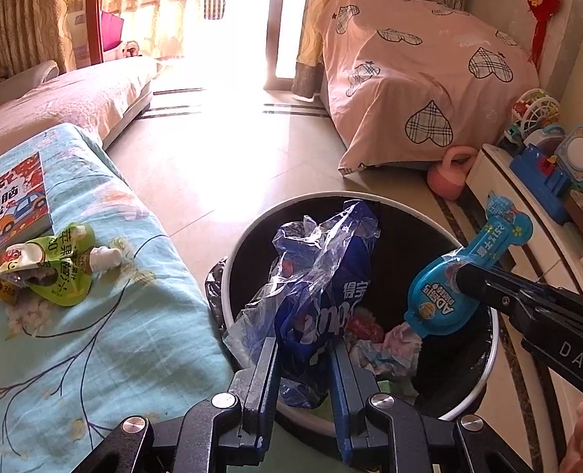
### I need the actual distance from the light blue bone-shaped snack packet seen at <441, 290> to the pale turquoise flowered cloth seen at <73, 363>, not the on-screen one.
26.0 centimeters

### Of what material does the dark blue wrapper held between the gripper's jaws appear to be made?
Thin plastic film

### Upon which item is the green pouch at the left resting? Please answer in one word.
Cloth

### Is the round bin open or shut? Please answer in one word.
Open

